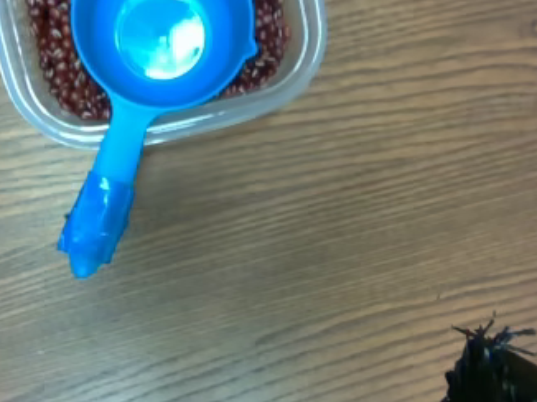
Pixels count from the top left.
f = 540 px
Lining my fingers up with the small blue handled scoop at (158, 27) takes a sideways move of 2.3 cm to the left.
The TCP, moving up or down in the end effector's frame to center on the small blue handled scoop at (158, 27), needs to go 2.1 cm up.
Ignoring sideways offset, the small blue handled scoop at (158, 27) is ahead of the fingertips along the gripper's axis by 22.9 cm.
